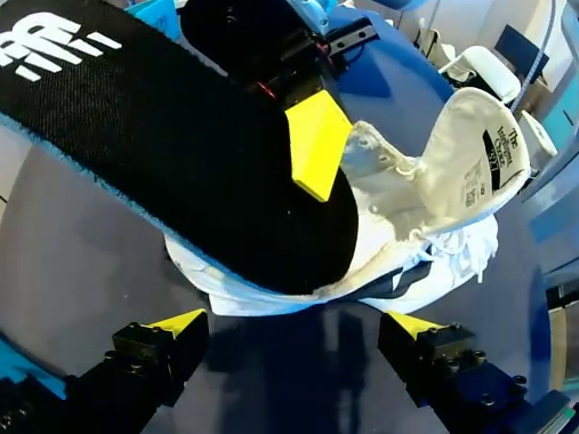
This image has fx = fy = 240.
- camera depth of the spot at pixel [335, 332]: 18.6 cm
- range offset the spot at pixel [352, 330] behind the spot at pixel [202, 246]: 13.1 cm
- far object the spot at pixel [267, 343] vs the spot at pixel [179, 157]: the spot at pixel [267, 343]
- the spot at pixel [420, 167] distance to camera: 14.2 cm
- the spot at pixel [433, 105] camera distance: 34.4 cm
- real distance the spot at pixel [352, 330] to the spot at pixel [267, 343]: 7.3 cm
